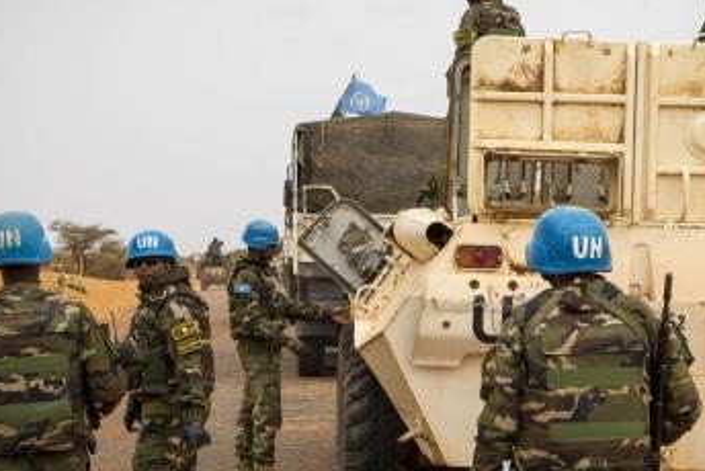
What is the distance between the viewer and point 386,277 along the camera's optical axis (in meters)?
6.48

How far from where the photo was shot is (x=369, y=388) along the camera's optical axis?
668 centimetres

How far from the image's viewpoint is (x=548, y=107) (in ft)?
21.3

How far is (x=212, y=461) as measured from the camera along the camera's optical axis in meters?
9.97

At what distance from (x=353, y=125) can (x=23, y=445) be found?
408 inches

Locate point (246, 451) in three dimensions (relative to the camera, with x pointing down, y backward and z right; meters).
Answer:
(1.54, -8.51, -0.74)

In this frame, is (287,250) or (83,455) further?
(287,250)

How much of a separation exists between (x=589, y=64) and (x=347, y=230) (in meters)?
2.23

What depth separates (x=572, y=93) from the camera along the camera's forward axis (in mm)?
6517

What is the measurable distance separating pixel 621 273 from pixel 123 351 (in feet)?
8.24

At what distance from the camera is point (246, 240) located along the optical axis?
7.91 m

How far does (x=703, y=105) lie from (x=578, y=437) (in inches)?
135

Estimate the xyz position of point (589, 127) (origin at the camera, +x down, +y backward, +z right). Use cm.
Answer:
(-60, -651, 131)

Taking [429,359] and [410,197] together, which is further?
[410,197]

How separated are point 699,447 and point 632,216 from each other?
130 cm

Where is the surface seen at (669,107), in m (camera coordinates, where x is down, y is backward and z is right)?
(-0.71, -6.47, 1.76)

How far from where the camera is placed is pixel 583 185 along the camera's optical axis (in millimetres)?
6421

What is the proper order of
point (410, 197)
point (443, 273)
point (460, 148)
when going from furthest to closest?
point (410, 197) > point (460, 148) > point (443, 273)

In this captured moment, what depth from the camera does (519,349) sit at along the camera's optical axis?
3.61 metres

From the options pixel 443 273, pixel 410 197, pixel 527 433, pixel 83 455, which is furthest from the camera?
pixel 410 197

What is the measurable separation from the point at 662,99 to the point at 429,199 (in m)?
2.42

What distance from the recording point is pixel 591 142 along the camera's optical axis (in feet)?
21.3

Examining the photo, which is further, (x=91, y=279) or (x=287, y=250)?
(x=91, y=279)
